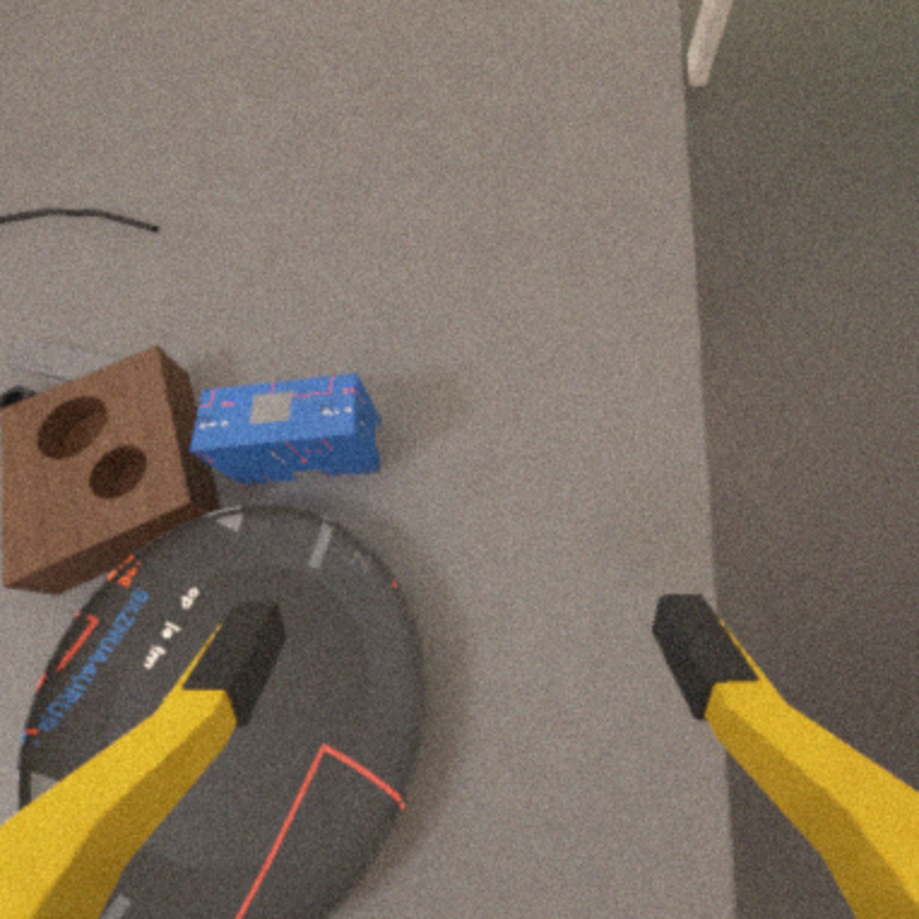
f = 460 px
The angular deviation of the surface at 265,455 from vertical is 1°.
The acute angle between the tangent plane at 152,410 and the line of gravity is 90°.
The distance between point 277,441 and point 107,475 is 10 cm.
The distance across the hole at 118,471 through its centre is 3 cm.
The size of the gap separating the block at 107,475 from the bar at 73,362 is 1 cm.
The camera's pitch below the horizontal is 65°.
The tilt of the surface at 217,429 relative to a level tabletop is 0°.
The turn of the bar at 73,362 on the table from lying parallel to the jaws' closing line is 17°.
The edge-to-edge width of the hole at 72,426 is 4 cm.
